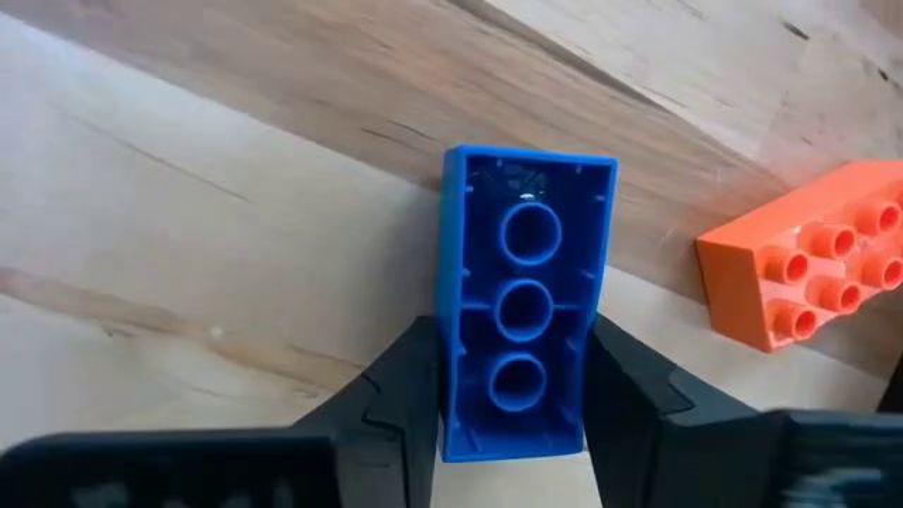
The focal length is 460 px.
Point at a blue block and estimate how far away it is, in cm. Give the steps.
Pixel: (528, 198)
Edge pixels: (503, 457), (532, 149)
Apparent size = sqrt((532 - 503)^2 + (457 - 149)^2) = 309 px
Actual size: about 6.1 cm
Depth = focal length * actual size / apparent size = 460 * 6.1 / 309 = 9.1 cm
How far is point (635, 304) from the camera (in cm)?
13.1
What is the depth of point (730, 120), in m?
0.128
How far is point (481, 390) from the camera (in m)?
0.094
